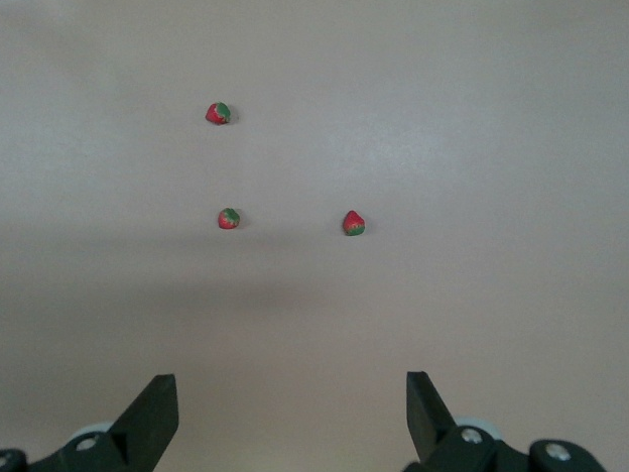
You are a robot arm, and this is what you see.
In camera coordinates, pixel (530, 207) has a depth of 61 centimetres.
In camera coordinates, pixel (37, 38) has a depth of 59 centimetres.
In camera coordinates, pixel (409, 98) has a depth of 59 centimetres.
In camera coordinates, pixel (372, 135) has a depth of 60 centimetres.
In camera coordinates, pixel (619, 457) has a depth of 66 centimetres.
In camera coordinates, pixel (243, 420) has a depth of 67 centimetres.
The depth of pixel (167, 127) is 61 centimetres.
